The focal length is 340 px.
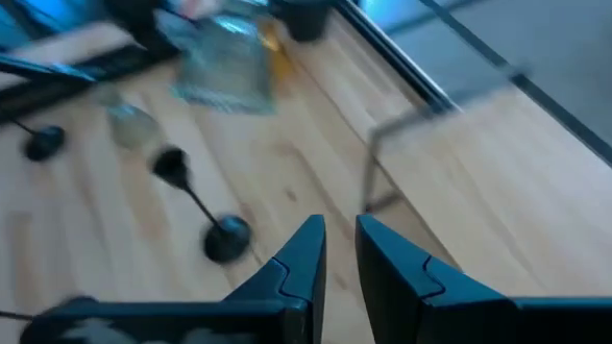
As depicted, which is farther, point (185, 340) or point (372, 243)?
point (372, 243)

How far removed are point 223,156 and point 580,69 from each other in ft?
6.651

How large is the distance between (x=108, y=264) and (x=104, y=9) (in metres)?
0.399

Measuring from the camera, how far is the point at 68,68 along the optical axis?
584 millimetres

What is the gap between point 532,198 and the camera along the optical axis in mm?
317

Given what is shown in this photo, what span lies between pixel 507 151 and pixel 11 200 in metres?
0.681

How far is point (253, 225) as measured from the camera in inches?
18.75

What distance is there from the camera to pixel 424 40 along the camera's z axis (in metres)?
1.870

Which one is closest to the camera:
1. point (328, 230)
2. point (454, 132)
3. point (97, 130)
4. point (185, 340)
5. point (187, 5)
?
point (185, 340)

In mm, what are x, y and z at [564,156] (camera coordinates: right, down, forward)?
(265, -15, 337)

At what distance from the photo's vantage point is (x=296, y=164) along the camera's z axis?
522 millimetres

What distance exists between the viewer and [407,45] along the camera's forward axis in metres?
1.854

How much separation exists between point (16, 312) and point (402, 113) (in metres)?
0.613

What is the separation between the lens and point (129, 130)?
0.556 m

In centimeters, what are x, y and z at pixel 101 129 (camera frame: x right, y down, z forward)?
(-34.5, -7.1, 57.8)

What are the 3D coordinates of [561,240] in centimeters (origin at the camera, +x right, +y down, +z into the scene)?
(23.1, 6.2, 29.6)

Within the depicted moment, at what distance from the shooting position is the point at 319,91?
59.4 centimetres

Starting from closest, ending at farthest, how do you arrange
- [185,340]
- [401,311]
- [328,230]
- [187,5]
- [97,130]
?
[185,340] → [401,311] → [328,230] → [97,130] → [187,5]

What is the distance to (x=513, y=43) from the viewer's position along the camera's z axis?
183.6 centimetres

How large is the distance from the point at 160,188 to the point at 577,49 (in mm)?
2232

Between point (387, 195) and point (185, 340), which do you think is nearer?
point (185, 340)

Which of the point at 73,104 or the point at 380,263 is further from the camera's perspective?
the point at 73,104

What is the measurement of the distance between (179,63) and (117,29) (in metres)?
0.177
